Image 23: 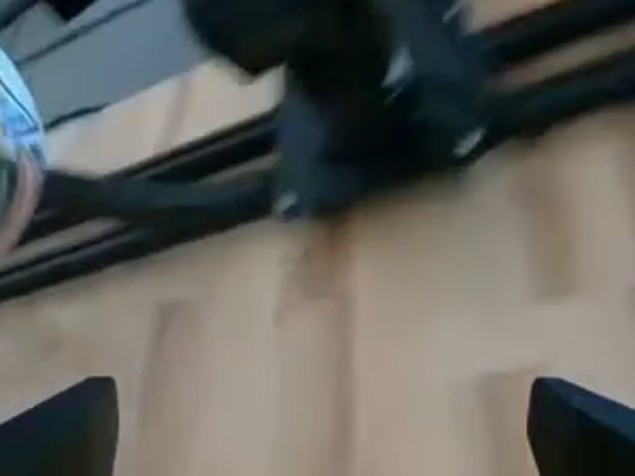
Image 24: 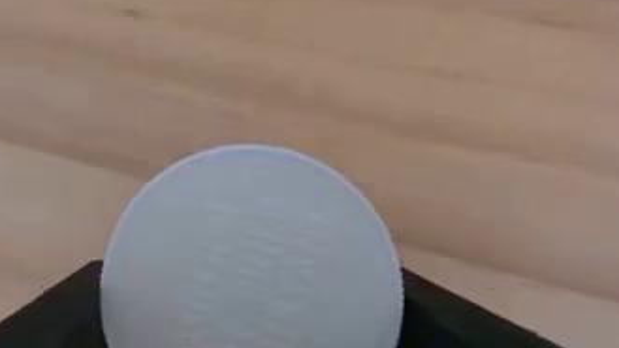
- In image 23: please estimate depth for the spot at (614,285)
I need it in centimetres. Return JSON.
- {"result_cm": 30.9}
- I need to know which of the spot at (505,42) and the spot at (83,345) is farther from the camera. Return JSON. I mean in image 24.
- {"result": "spot at (505,42)"}
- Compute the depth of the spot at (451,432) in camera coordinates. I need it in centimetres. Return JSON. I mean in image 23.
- {"result_cm": 30.6}
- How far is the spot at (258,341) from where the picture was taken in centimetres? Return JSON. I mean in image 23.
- {"result_cm": 39.0}
